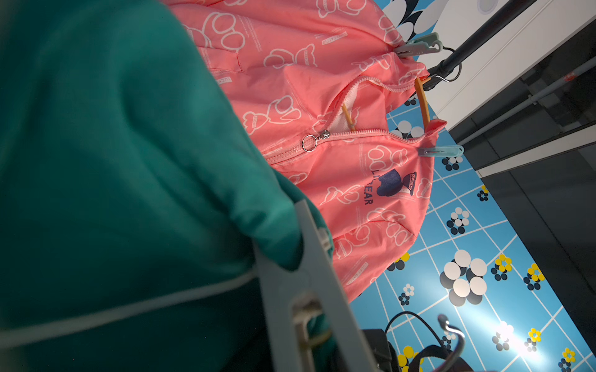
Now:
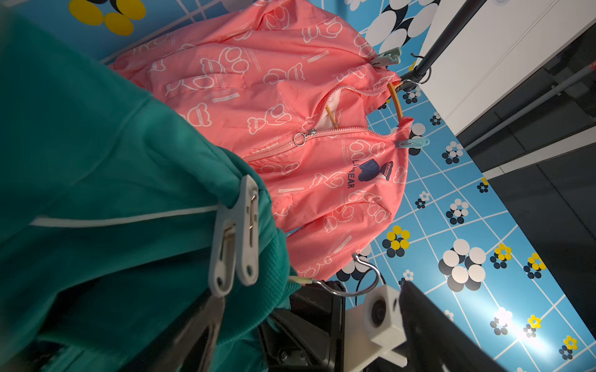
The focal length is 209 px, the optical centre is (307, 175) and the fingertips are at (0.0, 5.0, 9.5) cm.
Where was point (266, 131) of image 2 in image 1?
[267, 131]
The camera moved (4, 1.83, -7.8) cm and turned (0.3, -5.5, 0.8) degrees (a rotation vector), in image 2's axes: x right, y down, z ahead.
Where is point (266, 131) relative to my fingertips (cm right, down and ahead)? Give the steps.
In image 1: (267, 131)
Lens distortion: small
Without the rotation = (267, 131) rotated by (-0.3, 5.5, -0.8) degrees = (287, 133)
Shift in x = 287 − 266 = 21 px
Pixels from centre = 287 − 307 = -20 px
Depth = (focal length × move right − pixels from centre × move ahead) / shift = (209 × 4 − (-20) × (-7.8)) / 21 = (836 − 156) / 21 = 680 / 21 = 32.4 cm
Right of the camera ≈ -6.3 cm
Down from the camera ≈ -6.4 cm
Offset = (right, down, depth) − fingertips = (-6.3, -6.4, 32.4) − (0.0, 5.0, 9.5) = (-6.3, -11.4, 22.9) cm
Between the fingers? no
